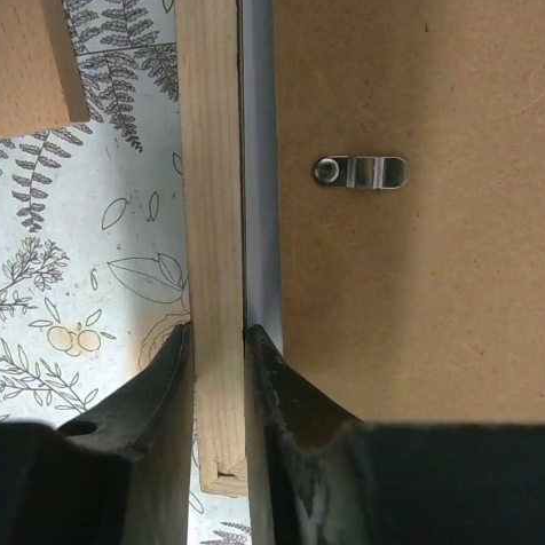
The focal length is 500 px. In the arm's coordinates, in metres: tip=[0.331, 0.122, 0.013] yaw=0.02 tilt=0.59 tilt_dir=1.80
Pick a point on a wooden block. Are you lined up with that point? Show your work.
Wooden block: at (13, 26)
Spot straight below the gripper: (219, 336)
Offset right in the picture ≈ -0.054 m
Offset up in the picture ≈ 0.087 m
Picture right, in the arm's axes = (cos(yaw), sin(yaw)) = (cos(0.02), sin(0.02)) = (1.000, 0.020)
Picture up, in the arm's axes = (-sin(yaw), cos(yaw)) = (-0.020, 1.000)
Move = offset right × picture right + offset up × picture up = -0.054 × (1.000, 0.020) + 0.087 × (-0.020, 1.000) = (-0.056, 0.086) m
New position = tip + move = (0.331, 0.122) + (-0.056, 0.086) = (0.275, 0.208) m
Distance to move = √((-0.056)² + 0.086²) = 0.103 m
Lined up (within 0.02 m)? 0.103 ≥ 0.02, so no
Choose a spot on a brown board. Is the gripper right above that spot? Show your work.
Brown board: at (491, 287)
Spot straight below the gripper: (219, 336)
Offset right in the picture ≈ 0.071 m
Offset up in the picture ≈ 0.021 m
Picture right, in the arm's axes = (cos(yaw), sin(yaw)) = (cos(0.02), sin(0.02)) = (1.000, 0.020)
Picture up, in the arm's axes = (-sin(yaw), cos(yaw)) = (-0.020, 1.000)
Move = offset right × picture right + offset up × picture up = 0.071 × (1.000, 0.020) + 0.021 × (-0.020, 1.000) = (0.071, 0.022) m
New position = tip + move = (0.331, 0.122) + (0.071, 0.022) = (0.402, 0.144) m
Distance to move = √(0.071² + 0.022²) = 0.074 m
Lined up (within 0.02 m)? 0.074 ≥ 0.02, so no
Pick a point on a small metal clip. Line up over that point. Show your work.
Small metal clip: at (354, 172)
Spot straight below the gripper: (219, 336)
Offset right in the picture ≈ 0.035 m
Offset up in the picture ≈ 0.050 m
Picture right, in the arm's axes = (cos(yaw), sin(yaw)) = (cos(0.02), sin(0.02)) = (1.000, 0.020)
Picture up, in the arm's axes = (-sin(yaw), cos(yaw)) = (-0.020, 1.000)
Move = offset right × picture right + offset up × picture up = 0.035 × (1.000, 0.020) + 0.050 × (-0.020, 1.000) = (0.034, 0.051) m
New position = tip + move = (0.331, 0.122) + (0.034, 0.051) = (0.365, 0.173) m
Distance to move = √(0.034² + 0.051²) = 0.061 m
Lined up before the move (within 0.02 m)? 0.061 ≥ 0.02, so no
